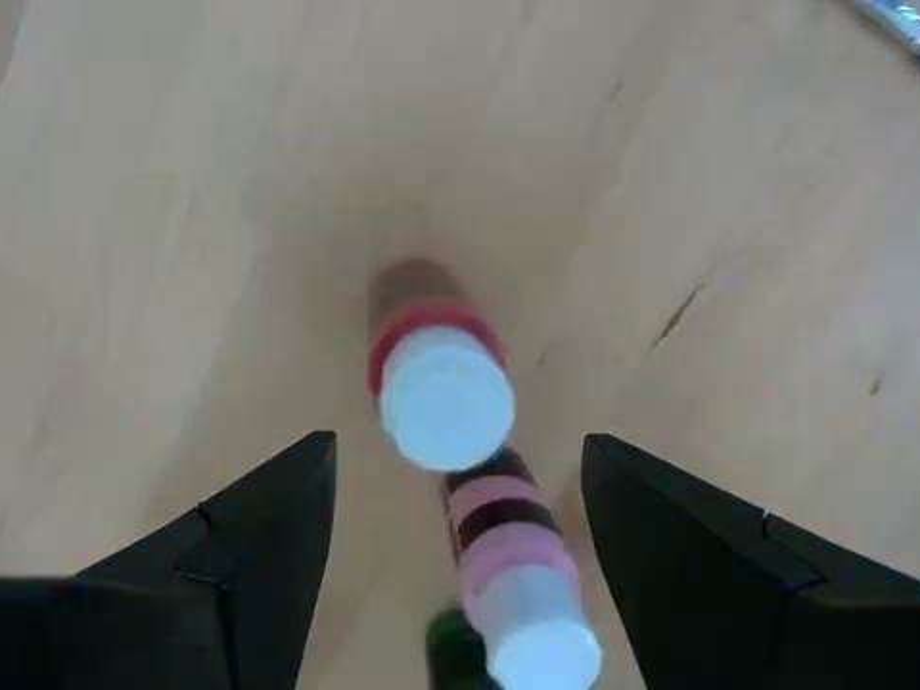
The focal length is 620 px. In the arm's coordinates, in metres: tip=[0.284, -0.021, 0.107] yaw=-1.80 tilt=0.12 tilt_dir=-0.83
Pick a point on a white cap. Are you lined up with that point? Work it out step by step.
White cap: at (447, 393)
Going straight down, the gripper lands at: (444, 422)
Gap right in the image ≈ 0.001 m
Gap up in the image ≈ 0.006 m
Image right, in the arm's axes = (cos(yaw), sin(yaw)) = (cos(-1.80), sin(-1.80)) = (-0.227, -0.974)
Image up, in the arm's axes = (-sin(yaw), cos(yaw)) = (0.974, -0.227)
Move = gap right × image right + gap up × image up = 0.001 × (-0.227, -0.974) + 0.006 × (0.974, -0.227) = (0.006, -0.002) m
New position = tip + move = (0.284, -0.021) + (0.006, -0.002) = (0.290, -0.023) m
Length of the move = √(0.006² + (-0.002)²) = 0.006 m
Lined up (within 0.02 m)? 0.006 < 0.02, so yes
